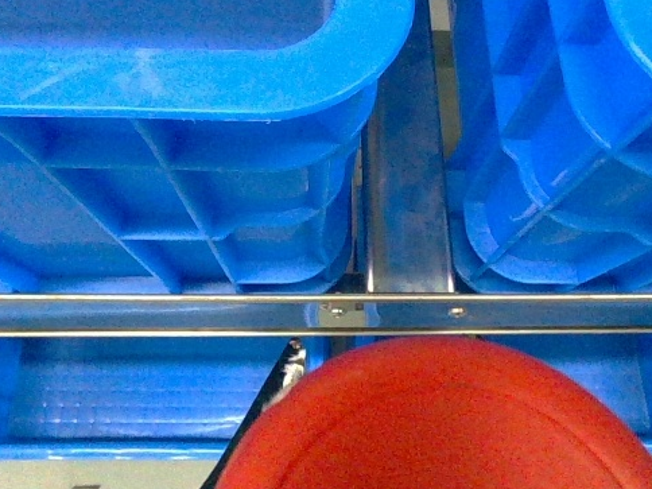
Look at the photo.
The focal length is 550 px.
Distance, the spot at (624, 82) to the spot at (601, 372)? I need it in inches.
27.0 in

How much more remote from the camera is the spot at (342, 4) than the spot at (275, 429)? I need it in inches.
1.2 in

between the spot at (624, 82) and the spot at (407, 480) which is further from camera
the spot at (624, 82)

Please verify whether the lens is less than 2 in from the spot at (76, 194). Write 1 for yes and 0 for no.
0

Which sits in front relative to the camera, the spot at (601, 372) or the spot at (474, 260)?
the spot at (474, 260)

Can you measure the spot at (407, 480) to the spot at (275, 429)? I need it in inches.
0.7 in

